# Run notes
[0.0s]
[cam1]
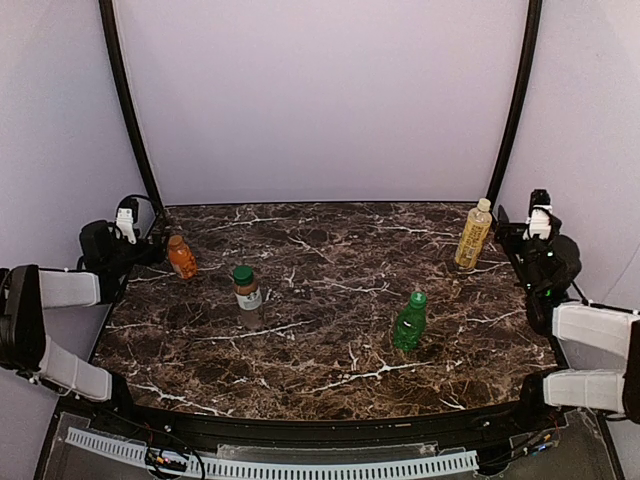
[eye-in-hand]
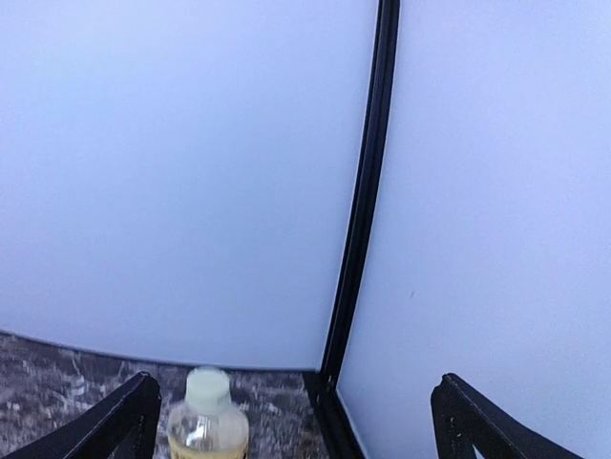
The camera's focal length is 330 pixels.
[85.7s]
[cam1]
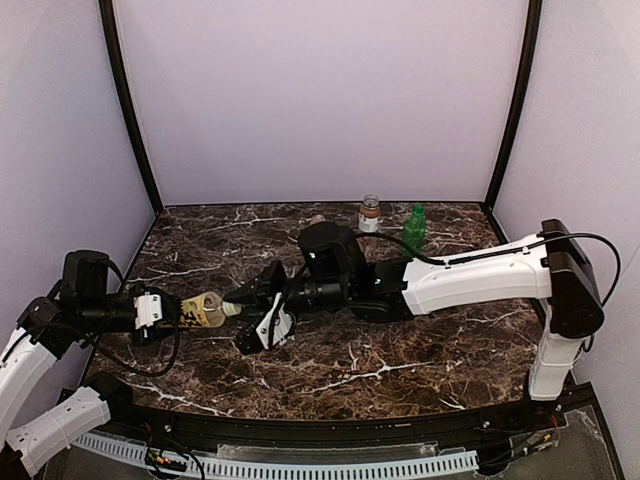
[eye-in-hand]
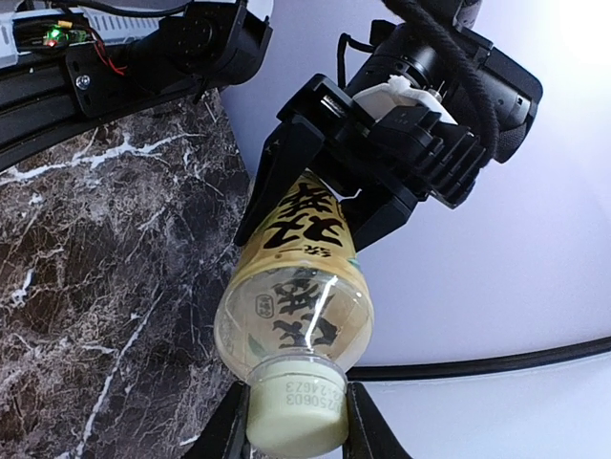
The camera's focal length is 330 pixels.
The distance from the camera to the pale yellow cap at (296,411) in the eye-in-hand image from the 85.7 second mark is 7.5 cm.
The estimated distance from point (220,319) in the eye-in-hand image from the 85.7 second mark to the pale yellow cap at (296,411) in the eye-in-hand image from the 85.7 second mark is 4.8 cm.
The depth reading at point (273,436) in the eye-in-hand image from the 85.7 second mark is 7.6 cm.
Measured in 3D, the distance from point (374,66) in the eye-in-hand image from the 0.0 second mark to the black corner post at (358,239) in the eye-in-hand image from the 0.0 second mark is 28.9 cm.
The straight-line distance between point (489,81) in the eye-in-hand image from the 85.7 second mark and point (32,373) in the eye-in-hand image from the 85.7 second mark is 38.7 cm.
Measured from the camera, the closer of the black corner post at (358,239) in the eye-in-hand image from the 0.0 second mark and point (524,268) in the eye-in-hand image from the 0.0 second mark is point (524,268) in the eye-in-hand image from the 0.0 second mark.
